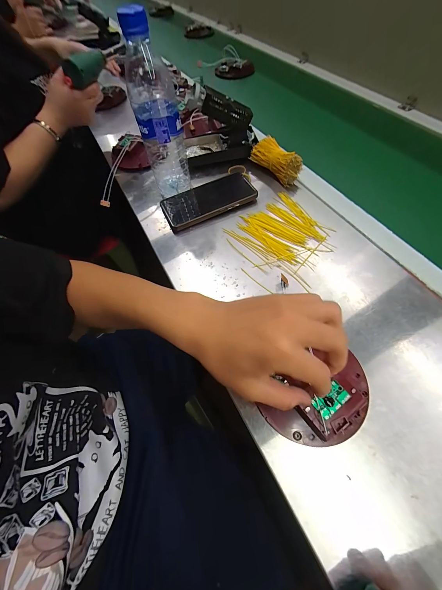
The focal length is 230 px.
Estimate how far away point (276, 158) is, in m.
0.408
